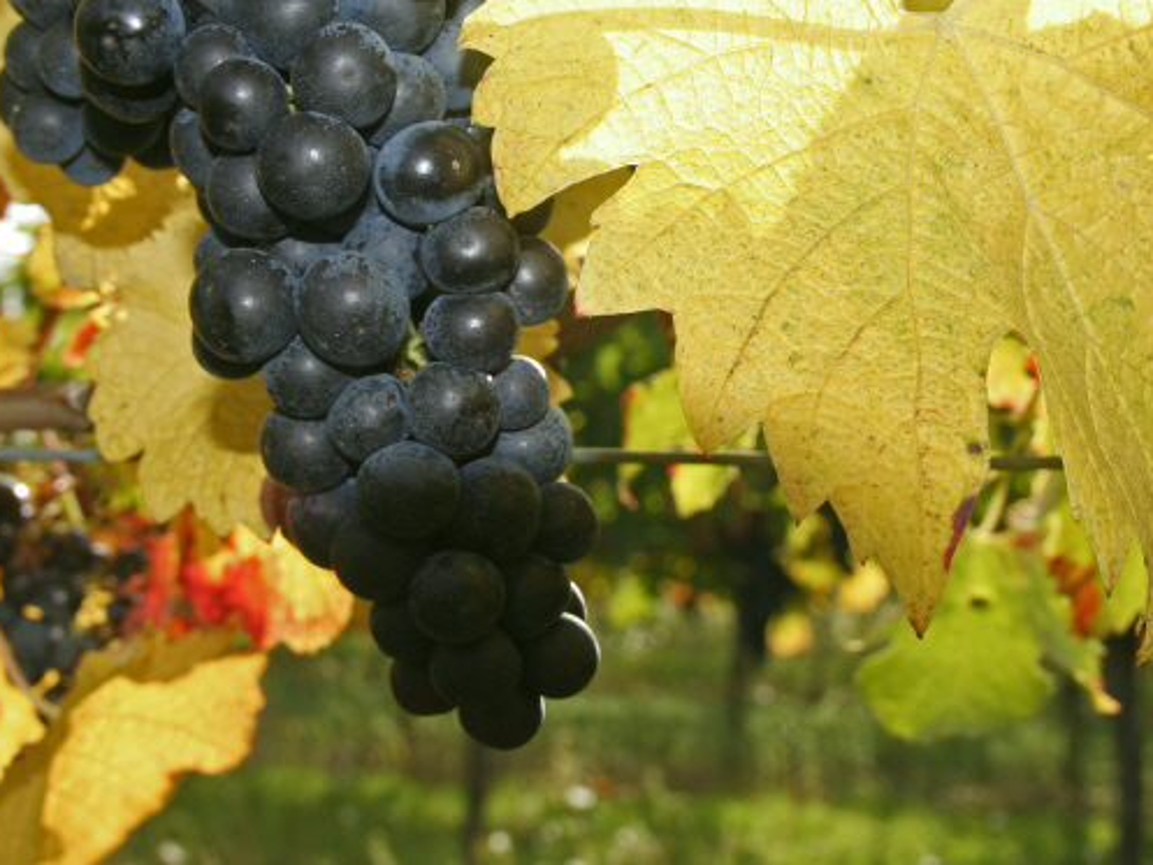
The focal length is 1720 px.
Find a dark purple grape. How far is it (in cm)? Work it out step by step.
Location: (428, 175)
Endpoints: (379, 200), (476, 147)
Size in pixels = sqrt((476 - 379)**2 + (200 - 147)**2) = 111 px
True size ~ 1.3 cm
Distance = focal length * true size / size in pixels = 1720 * 1.3 / 111 = 20.1 cm
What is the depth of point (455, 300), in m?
0.21
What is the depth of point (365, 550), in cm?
21.1
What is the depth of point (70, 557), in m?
0.43
